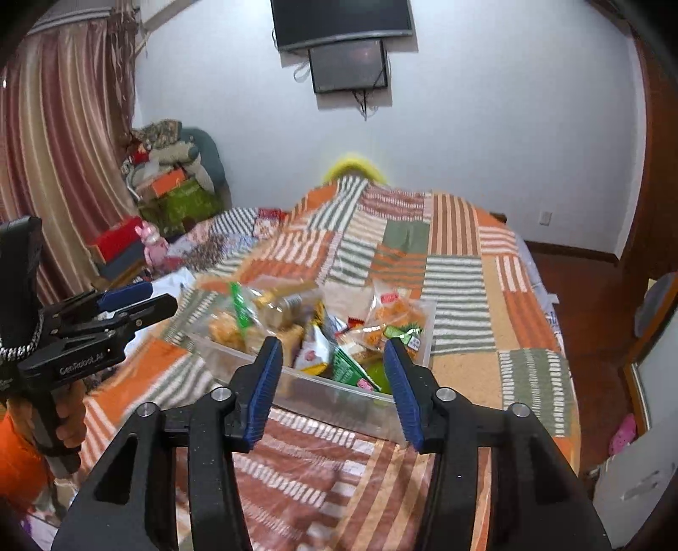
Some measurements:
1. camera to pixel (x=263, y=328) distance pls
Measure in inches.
9.9in
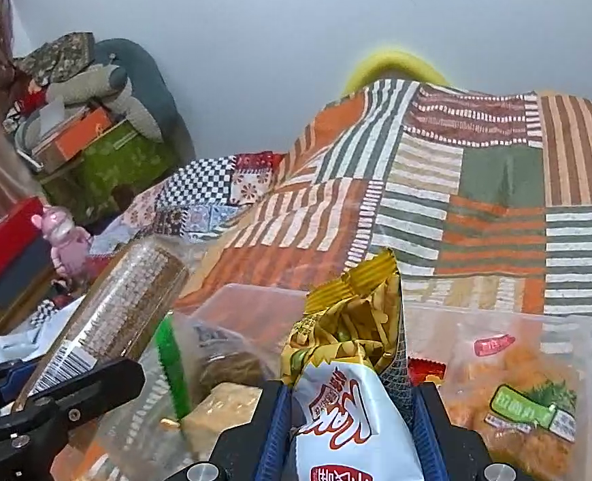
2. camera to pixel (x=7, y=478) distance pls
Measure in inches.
3.3in
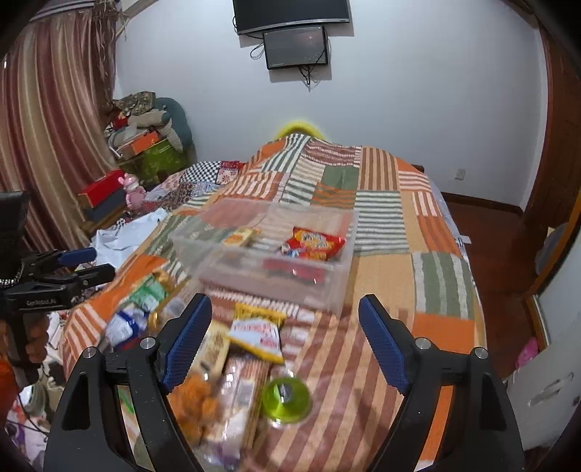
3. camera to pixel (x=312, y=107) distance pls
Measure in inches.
51.6in
